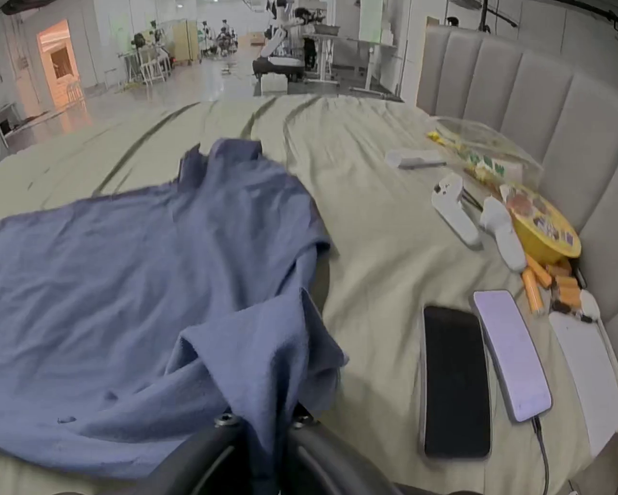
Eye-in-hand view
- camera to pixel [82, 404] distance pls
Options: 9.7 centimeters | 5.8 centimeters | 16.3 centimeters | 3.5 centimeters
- 16.3 centimeters
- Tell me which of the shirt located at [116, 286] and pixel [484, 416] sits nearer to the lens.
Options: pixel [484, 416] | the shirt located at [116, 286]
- pixel [484, 416]
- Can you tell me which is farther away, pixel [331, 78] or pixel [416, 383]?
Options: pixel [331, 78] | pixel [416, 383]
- pixel [331, 78]
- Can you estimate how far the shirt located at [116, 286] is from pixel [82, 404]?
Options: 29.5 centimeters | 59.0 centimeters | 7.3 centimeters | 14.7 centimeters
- 14.7 centimeters
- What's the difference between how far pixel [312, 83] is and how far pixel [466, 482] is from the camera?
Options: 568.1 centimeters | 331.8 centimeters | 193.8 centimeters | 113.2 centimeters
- 331.8 centimeters
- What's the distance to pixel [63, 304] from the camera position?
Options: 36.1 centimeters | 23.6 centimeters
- 23.6 centimeters
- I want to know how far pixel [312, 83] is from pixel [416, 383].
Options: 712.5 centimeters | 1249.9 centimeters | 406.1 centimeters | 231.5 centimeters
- 406.1 centimeters
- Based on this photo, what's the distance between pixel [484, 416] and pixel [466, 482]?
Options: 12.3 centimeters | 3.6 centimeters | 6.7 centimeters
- 6.7 centimeters
